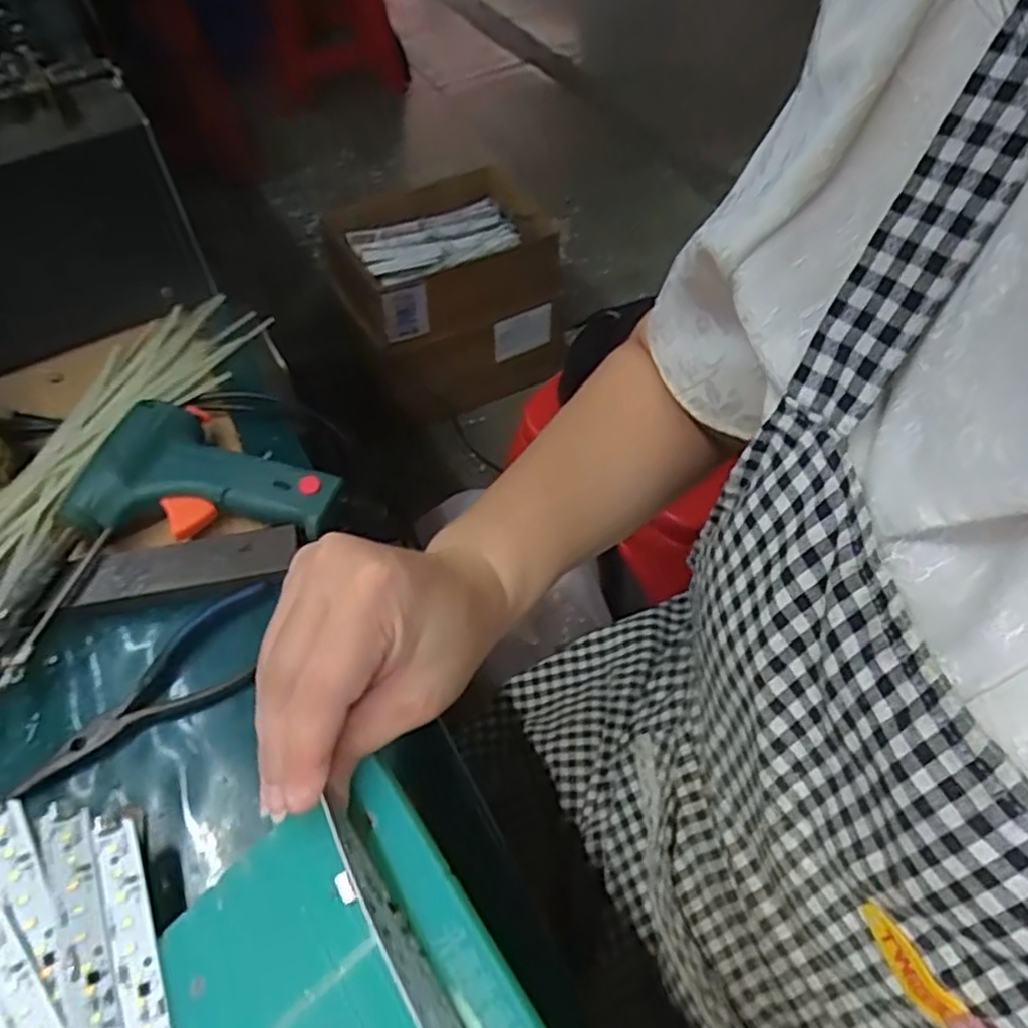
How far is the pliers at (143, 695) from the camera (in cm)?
38.7
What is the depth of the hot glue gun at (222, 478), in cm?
44.0
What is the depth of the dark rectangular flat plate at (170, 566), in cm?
41.6
